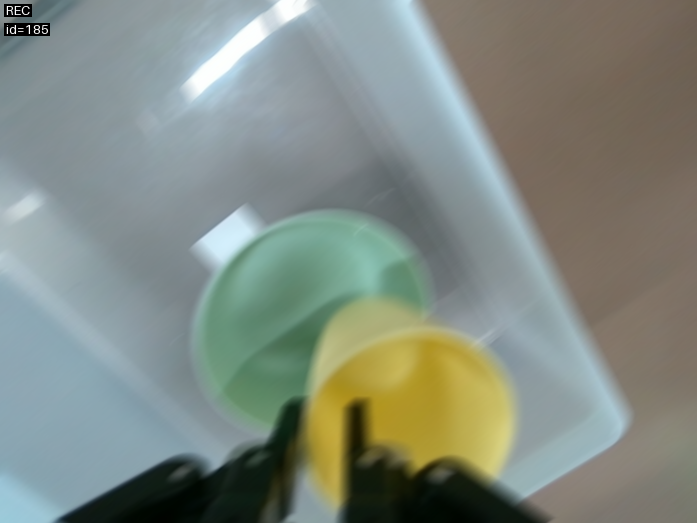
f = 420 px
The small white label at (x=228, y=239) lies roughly five inches from the fingertips.
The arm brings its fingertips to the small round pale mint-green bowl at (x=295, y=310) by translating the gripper one inch left, one inch up and four inches forward.
